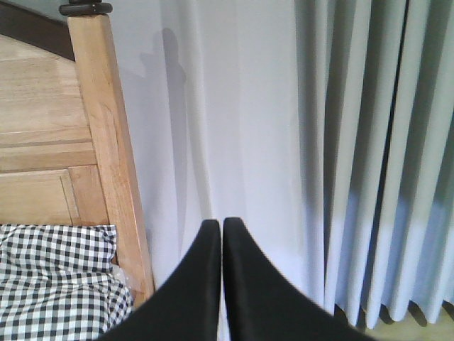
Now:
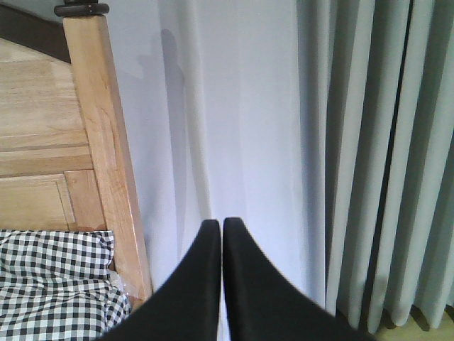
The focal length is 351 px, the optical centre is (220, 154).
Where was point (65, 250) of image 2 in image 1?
[69, 244]
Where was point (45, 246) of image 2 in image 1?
[49, 239]
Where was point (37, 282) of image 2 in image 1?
[41, 274]
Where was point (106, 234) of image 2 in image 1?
[109, 229]
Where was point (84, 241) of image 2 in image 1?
[87, 236]
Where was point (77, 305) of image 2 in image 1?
[81, 296]
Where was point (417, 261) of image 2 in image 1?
[414, 258]
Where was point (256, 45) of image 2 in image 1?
[255, 44]
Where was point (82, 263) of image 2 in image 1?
[85, 256]
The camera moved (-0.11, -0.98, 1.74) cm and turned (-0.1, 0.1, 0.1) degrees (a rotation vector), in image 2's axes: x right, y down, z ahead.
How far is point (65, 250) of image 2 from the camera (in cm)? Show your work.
In image 1: (69, 244)
Lens distortion: small
Without the rotation = (69, 244) rotated by (0.1, -0.1, -0.1) degrees = (68, 244)
Shift in y = 244 − 250 = -6 px, too small to triangulate
Depth by eye ≈ 73.3 cm
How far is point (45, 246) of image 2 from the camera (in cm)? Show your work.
In image 1: (49, 239)
Lens distortion: small
Without the rotation = (49, 239) rotated by (0.1, -0.1, -0.1) degrees = (48, 239)
Shift in y = 239 − 246 = -7 px, too small to triangulate
Depth by eye ≈ 73.2 cm
